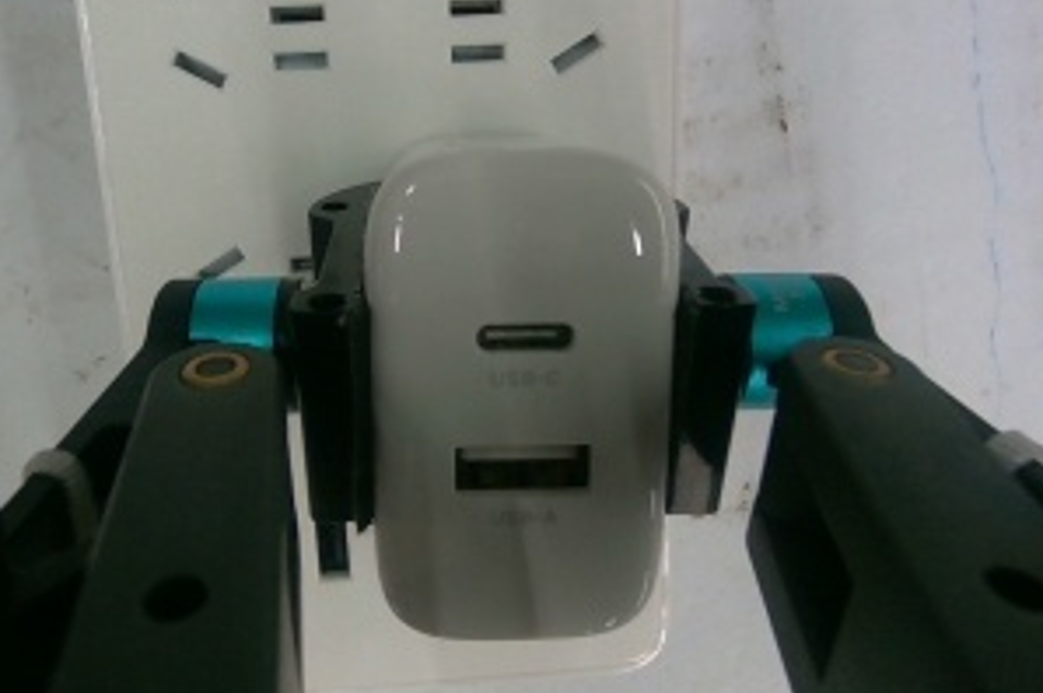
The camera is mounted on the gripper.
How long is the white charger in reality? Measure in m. 0.058
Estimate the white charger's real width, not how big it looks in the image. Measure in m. 0.033
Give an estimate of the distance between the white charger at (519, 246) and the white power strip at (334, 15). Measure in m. 0.048
